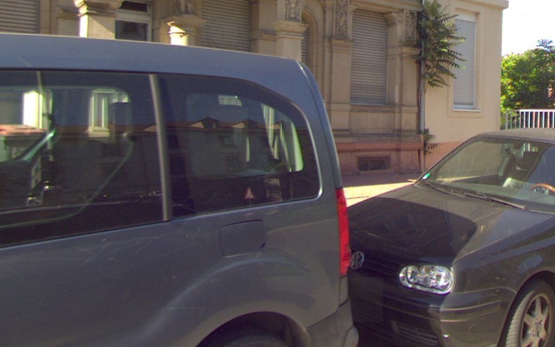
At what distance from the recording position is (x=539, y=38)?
111ft

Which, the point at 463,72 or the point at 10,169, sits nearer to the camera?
the point at 10,169

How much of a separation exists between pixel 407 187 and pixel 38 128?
307 centimetres

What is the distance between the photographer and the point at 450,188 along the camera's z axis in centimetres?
430

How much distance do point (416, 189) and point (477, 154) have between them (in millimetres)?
610

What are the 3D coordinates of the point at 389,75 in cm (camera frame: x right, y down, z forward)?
(260, -218, 1298)

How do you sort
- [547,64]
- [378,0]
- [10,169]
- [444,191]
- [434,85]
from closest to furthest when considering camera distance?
[10,169]
[444,191]
[378,0]
[434,85]
[547,64]

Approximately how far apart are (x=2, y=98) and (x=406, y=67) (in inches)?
456

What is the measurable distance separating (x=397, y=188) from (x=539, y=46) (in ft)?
112

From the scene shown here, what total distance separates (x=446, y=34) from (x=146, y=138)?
11.9m

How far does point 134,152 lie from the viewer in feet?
7.16

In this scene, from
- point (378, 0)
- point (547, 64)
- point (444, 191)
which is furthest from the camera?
point (547, 64)

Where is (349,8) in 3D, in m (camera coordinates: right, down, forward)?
(1.54, -3.35, 11.85)

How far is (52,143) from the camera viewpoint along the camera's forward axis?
2.10 m

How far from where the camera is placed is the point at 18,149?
76.8 inches

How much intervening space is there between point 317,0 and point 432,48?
317 centimetres

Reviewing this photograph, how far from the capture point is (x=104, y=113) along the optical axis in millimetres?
2219

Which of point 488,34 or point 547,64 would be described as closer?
point 488,34

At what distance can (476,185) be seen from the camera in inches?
169

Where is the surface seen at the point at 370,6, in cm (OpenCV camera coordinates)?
(209, -360, 1245)

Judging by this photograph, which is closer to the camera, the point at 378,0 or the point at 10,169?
the point at 10,169

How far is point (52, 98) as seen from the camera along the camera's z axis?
209 cm

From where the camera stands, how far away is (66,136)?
6.76 feet
